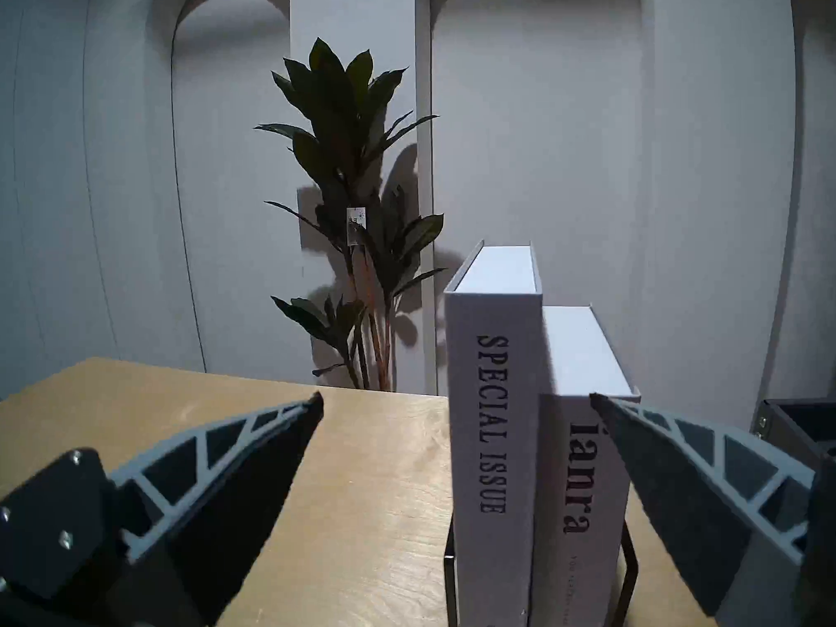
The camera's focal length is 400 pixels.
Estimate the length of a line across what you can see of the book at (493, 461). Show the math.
Real span ≈ 3.9 cm
Edge pixels: (451, 463), (535, 460)
Span in pixels = √((535 - 451)² + (463 - 460)²) = 84 px
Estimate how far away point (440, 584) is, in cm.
34.5
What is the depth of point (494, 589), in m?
0.202
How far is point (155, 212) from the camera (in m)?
1.704
